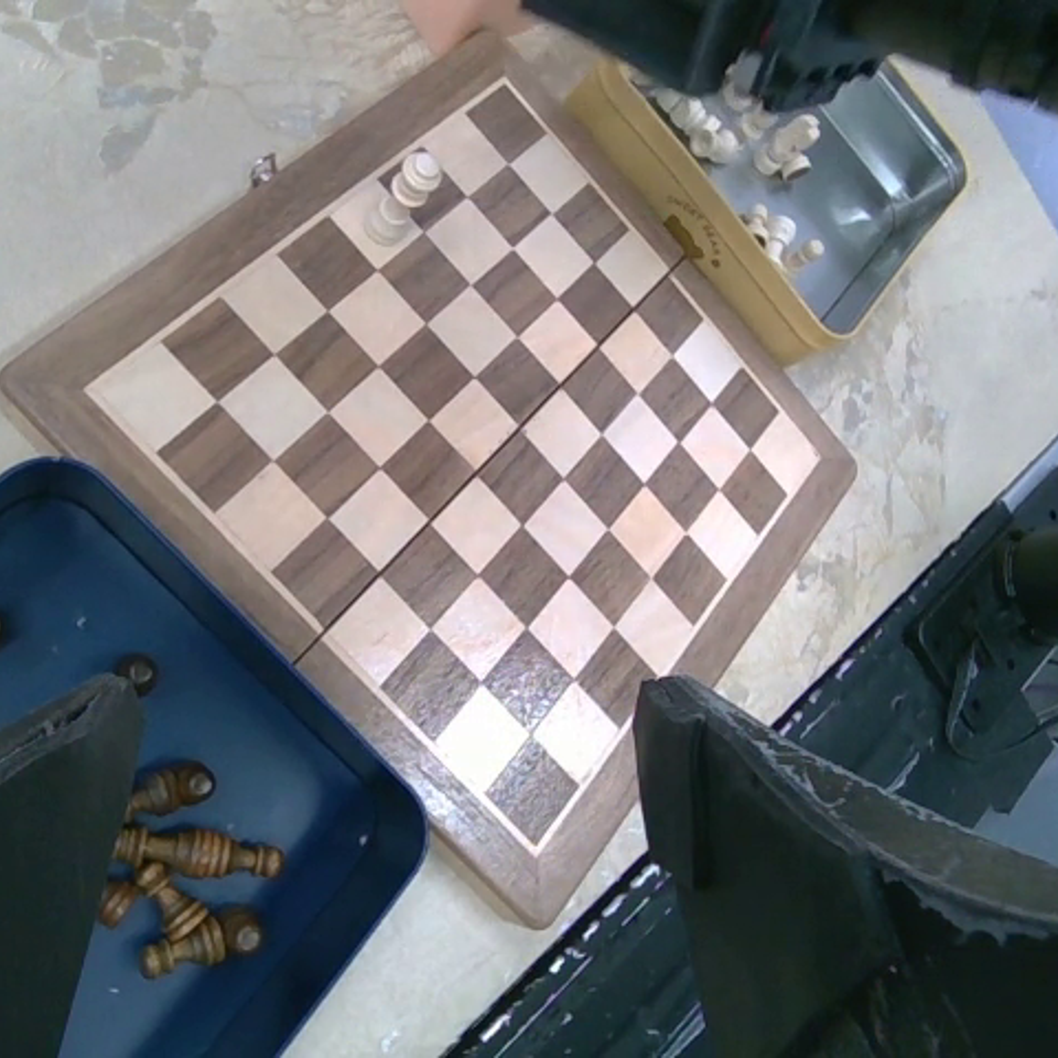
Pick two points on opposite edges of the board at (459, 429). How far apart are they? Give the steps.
Actual size ≈ 28.2 cm
Opposite edges: (236, 204), (707, 680)
Size in the image = √((707 − 236)² + (680 − 204)²) = 670 px
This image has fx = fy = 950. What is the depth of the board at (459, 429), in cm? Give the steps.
Depth = focal length × actual size / size in the image = 950 × 28.2 / 670 = 40.0 cm
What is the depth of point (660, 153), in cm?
44.2
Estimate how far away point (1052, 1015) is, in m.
0.053
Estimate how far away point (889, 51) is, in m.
0.253
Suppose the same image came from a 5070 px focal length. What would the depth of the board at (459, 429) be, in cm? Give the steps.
Depth = focal length × actual size / size in the image = 5070 × 28.2 / 670 = 213.4 cm
